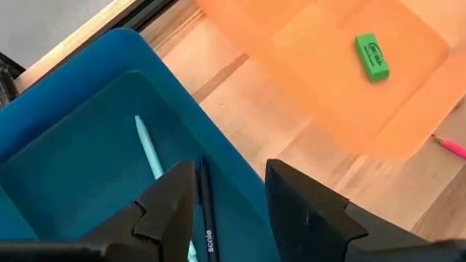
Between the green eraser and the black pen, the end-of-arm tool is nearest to the black pen.
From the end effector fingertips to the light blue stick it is 20.7 centimetres.
